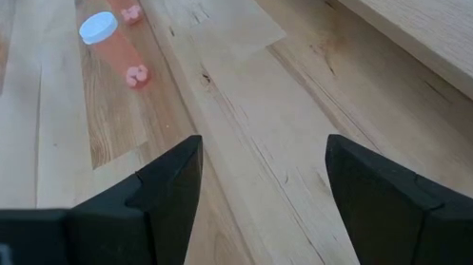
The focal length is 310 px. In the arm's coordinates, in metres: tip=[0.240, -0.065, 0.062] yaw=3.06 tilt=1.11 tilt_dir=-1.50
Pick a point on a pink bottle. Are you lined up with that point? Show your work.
Pink bottle: pixel (102, 35)
Spot straight below the gripper: (298, 218)
Gap right in the picture ≈ -0.114 m
Gap up in the picture ≈ 0.115 m
Picture right, in the arm's axes = (cos(yaw), sin(yaw)) = (cos(3.06), sin(3.06)) = (-0.997, 0.082)
Picture up, in the arm's axes = (-sin(yaw), cos(yaw)) = (-0.082, -0.997)
Move = gap right * picture right + gap up * picture up = -0.114 * (-0.997, 0.082) + 0.115 * (-0.082, -0.997) = (0.104, -0.124) m
Target = tip + move = (0.240, -0.065) + (0.104, -0.124) = (0.344, -0.189) m
Length of the move = sqrt(0.104^2 + (-0.124)^2) = 0.162 m
Lined up (within 0.02 m)? 0.162 >= 0.02, so no
